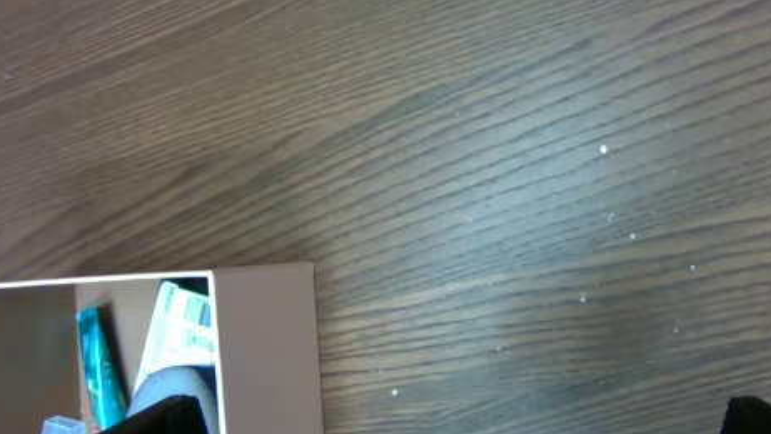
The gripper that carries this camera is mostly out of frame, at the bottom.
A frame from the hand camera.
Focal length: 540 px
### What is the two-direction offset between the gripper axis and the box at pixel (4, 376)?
Left 0.291 metres, down 0.158 metres.

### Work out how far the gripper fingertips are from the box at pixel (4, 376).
0.387 metres.

